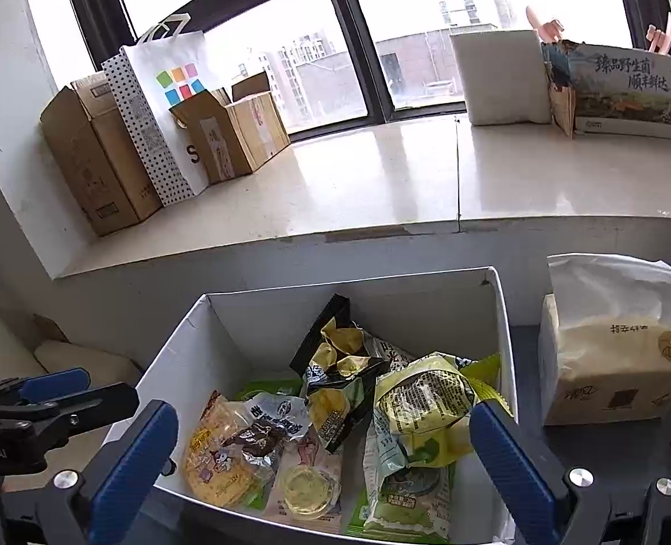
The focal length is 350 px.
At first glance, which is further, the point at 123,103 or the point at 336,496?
the point at 123,103

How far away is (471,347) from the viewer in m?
0.294

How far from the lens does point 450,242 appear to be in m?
0.331

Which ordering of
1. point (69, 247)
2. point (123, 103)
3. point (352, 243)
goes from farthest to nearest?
point (69, 247)
point (123, 103)
point (352, 243)

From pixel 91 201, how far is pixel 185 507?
0.829 meters

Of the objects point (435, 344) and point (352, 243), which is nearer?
point (435, 344)

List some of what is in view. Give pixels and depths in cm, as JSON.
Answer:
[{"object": "tissue pack", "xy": [613, 370], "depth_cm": 19.0}]

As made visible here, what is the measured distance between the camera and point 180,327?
31.7 centimetres

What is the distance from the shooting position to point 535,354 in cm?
31.3

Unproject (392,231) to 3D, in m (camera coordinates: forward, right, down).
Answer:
(0.346, 0.056, -0.041)

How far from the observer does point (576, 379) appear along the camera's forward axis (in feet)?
0.666

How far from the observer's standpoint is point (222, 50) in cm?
80.3

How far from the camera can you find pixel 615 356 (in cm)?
19.6

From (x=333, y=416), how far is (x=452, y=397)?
0.116 meters

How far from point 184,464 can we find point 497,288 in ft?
1.051

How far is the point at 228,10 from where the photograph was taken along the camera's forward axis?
0.707 m

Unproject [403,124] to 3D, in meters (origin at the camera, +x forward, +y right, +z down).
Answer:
(0.724, 0.152, -0.328)

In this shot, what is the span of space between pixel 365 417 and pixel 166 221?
56.9cm
